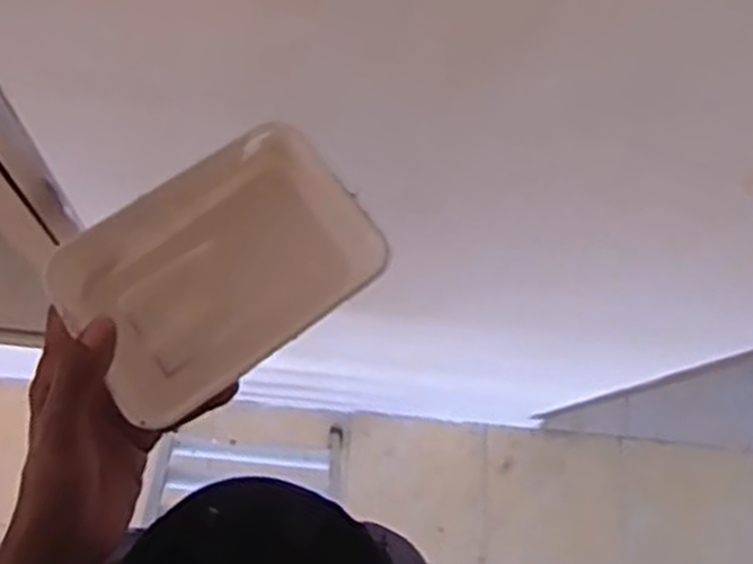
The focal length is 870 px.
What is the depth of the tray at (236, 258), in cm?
49.5
